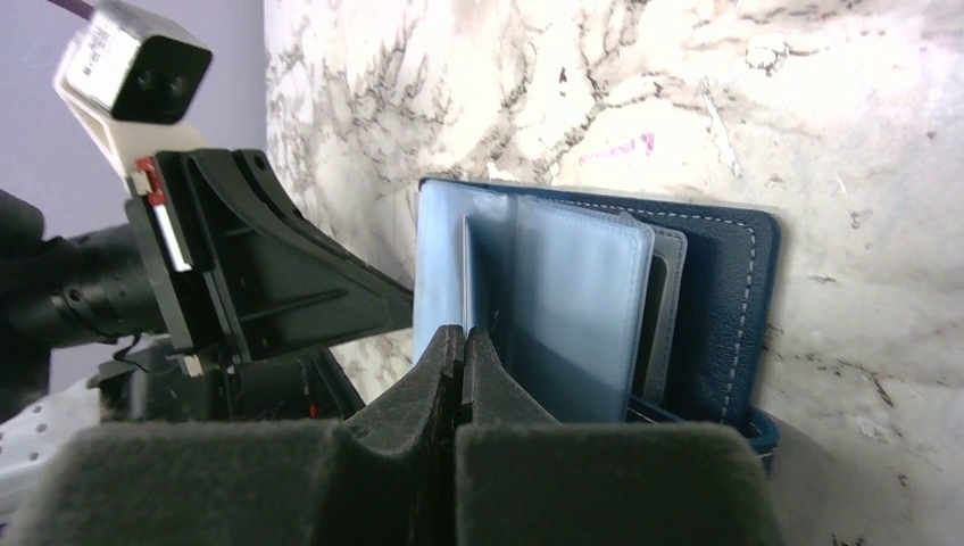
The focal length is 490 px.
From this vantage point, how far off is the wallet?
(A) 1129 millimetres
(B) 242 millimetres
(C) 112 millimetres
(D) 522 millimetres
(C)
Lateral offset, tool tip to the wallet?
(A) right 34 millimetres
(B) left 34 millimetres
(A)
